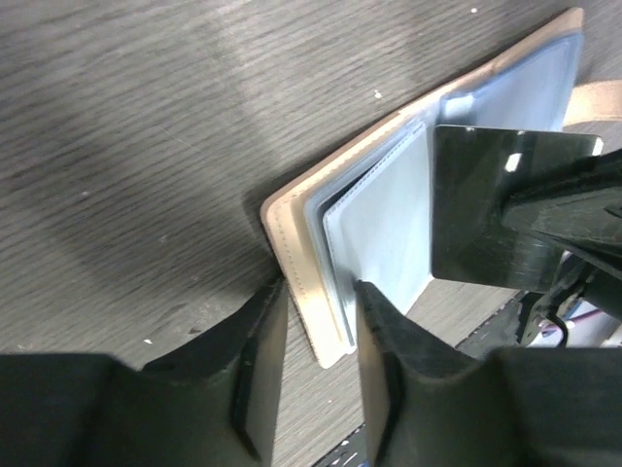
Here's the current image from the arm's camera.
**Estimate how far the spot at pixel x=429, y=218 lies from the spot at pixel x=98, y=183 in the physical scene. A rough figure will do. Tell me briefly.**
Just about 0.13 meters.

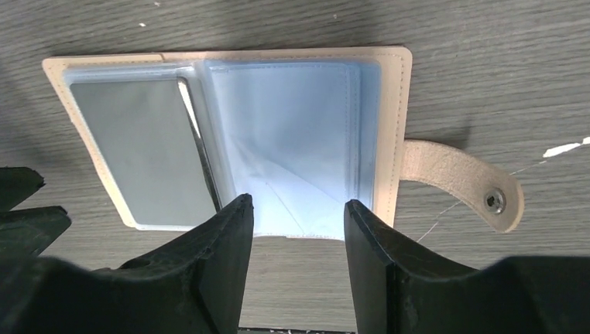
**Estimate how far the spot at pixel x=485, y=131 lies from the spot at pixel x=32, y=210 in the physical scene. A rough figure will do. Tell me briefly.**
Just about 0.21 meters.

